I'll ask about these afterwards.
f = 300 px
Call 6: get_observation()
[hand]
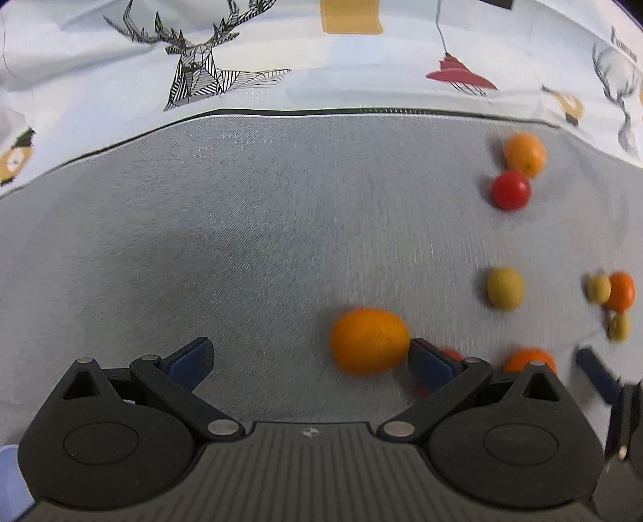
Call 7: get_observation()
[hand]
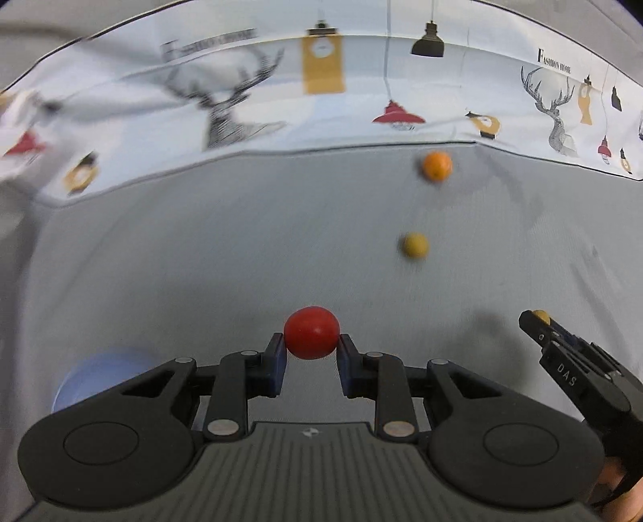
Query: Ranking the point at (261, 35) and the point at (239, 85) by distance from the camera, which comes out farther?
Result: point at (239, 85)
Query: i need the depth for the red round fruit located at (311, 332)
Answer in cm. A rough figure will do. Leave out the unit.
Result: 13
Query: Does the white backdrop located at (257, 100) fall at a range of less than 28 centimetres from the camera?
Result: No.
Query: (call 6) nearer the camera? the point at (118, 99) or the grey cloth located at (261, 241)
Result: grey cloth located at (261, 241)
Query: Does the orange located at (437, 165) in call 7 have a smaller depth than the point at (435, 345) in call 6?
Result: No.
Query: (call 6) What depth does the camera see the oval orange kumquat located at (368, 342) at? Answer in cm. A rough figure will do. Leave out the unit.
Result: 13
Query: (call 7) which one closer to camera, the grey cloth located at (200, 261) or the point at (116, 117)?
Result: grey cloth located at (200, 261)
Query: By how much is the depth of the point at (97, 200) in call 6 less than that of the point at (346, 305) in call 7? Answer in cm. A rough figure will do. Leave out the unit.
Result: 11
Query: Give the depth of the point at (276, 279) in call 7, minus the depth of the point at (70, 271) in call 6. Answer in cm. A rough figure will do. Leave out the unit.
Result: 13
